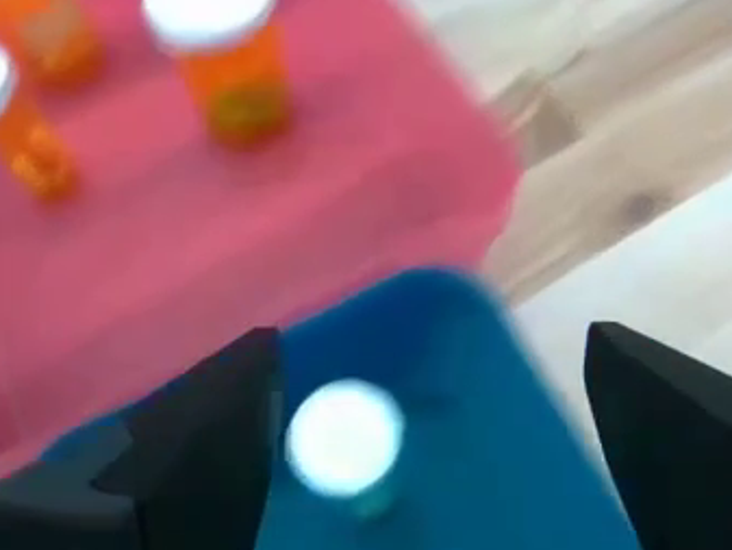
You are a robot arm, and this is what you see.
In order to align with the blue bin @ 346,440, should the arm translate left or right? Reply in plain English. From the hand's current position, the blue bin @ 346,440 is to the left.
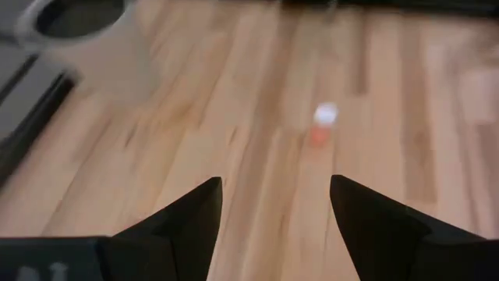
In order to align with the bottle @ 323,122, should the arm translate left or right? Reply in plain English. From the hand's current position, the bottle @ 323,122 is to the right.
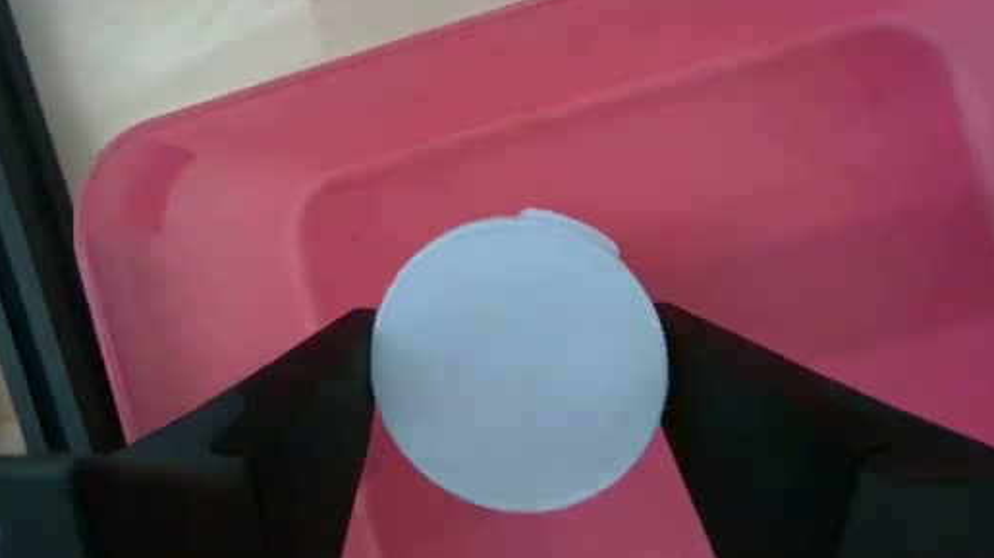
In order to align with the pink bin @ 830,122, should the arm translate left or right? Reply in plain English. From the hand's current position, the pink bin @ 830,122 is to the right.
